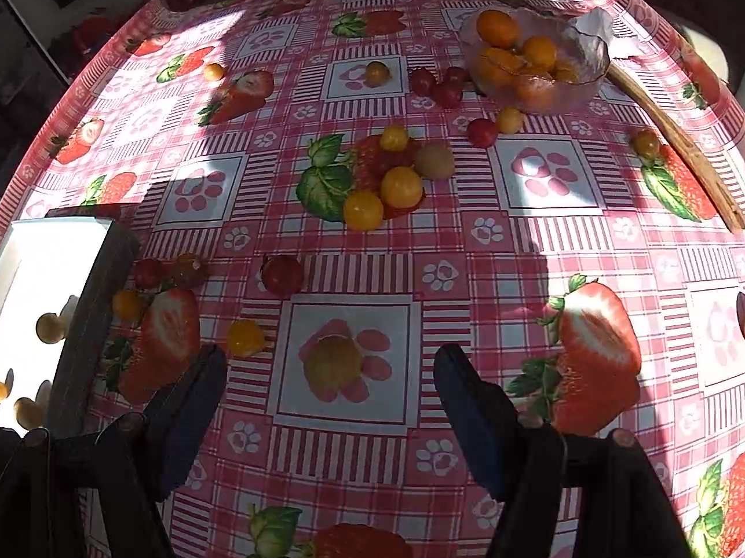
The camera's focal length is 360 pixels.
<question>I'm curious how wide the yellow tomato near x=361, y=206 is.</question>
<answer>23 millimetres</answer>
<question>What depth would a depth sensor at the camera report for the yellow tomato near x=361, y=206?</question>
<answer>197 millimetres</answer>
